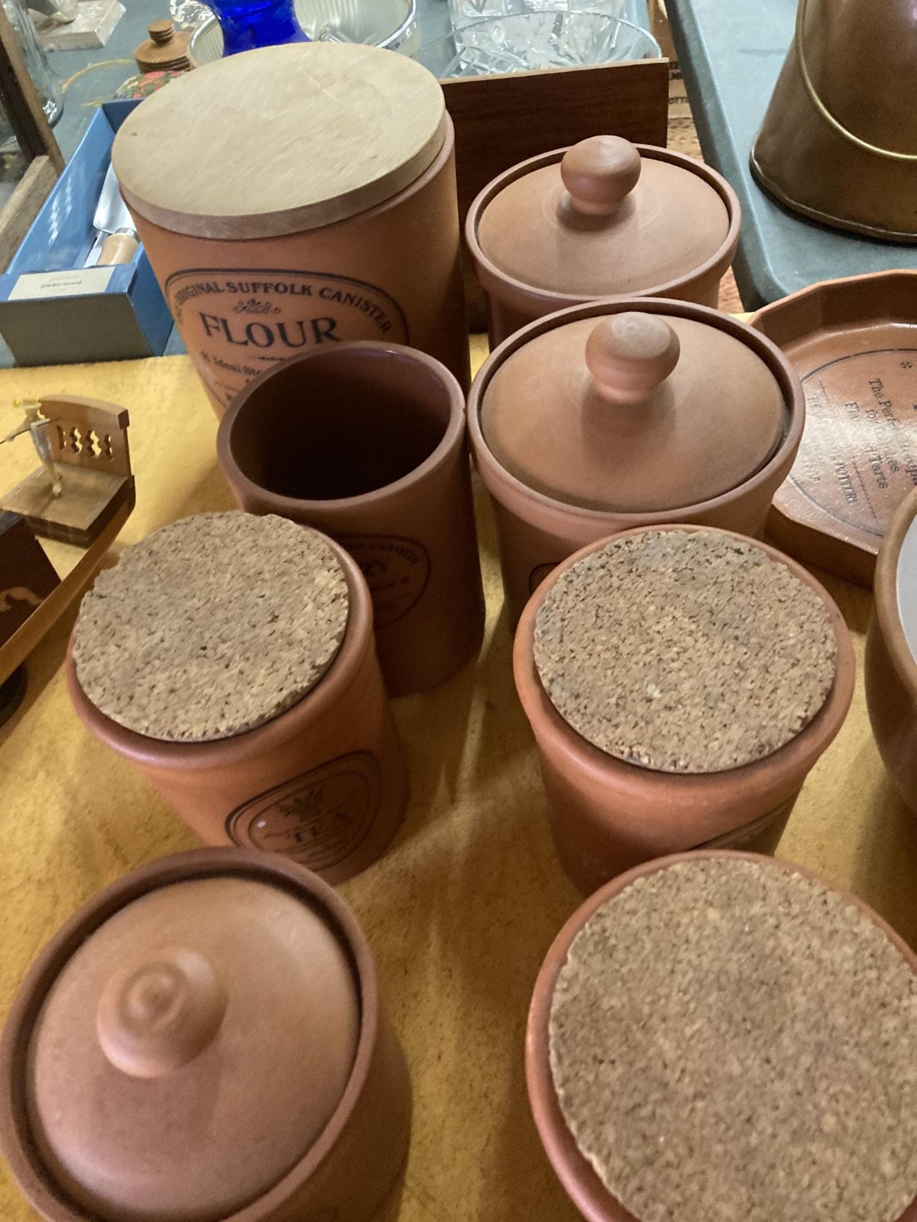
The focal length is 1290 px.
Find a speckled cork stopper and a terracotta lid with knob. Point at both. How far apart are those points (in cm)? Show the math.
Speckled cork stopper: at (684, 650), depth: about 41.7 cm
Terracotta lid with knob: at (635, 412), depth: about 47.2 cm
Offset in the image plane: about 8.6 cm
Depth offset = 47.2 - 41.7 = 5.5 cm
Straight-line distance = sqrt(offset in the image plane^2 + depth offset^2) = sqrt(8.6^2 + 5.5^2) = 10.2 cm
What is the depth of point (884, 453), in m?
0.618
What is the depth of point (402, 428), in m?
0.557
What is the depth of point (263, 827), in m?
0.469
